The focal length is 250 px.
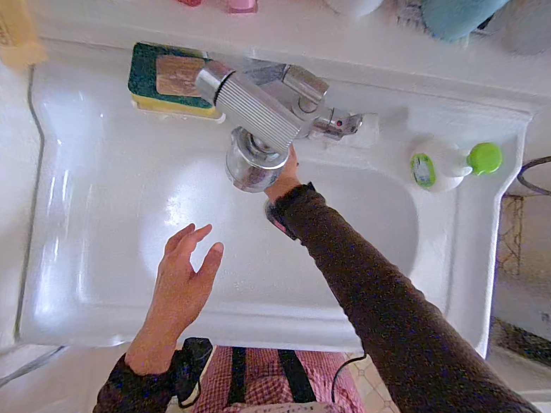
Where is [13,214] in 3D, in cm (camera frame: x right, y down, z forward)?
(-37.2, 1.2, 34.9)

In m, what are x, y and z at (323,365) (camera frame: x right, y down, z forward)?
(0.113, 0.371, 0.571)

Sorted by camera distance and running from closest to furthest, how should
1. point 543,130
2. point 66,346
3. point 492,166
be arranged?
1. point 492,166
2. point 66,346
3. point 543,130

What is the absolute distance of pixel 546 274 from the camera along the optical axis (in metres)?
1.16

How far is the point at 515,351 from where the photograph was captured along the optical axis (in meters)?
1.25

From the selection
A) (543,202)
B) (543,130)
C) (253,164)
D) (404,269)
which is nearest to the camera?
(253,164)

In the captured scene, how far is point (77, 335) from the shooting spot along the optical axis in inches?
15.59

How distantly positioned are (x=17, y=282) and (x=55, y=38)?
1.167 feet

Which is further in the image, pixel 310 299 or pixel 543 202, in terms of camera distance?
pixel 543 202

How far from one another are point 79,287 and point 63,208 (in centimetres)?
13.3

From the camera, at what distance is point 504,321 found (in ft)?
4.08

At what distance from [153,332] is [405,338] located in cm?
27.3

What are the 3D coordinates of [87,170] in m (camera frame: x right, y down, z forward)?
(-0.313, -0.060, 0.410)

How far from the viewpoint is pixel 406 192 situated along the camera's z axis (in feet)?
1.61

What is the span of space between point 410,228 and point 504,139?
22.1 centimetres

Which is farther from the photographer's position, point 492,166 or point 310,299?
point 310,299

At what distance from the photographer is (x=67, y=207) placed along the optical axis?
15.57 inches

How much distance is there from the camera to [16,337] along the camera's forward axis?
363mm

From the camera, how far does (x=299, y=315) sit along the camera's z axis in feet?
1.46

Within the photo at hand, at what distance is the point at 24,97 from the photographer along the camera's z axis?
0.34 metres

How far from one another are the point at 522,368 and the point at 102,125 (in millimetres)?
2004

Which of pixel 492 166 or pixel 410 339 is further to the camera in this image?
pixel 492 166

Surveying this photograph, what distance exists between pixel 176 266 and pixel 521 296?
1.53 metres
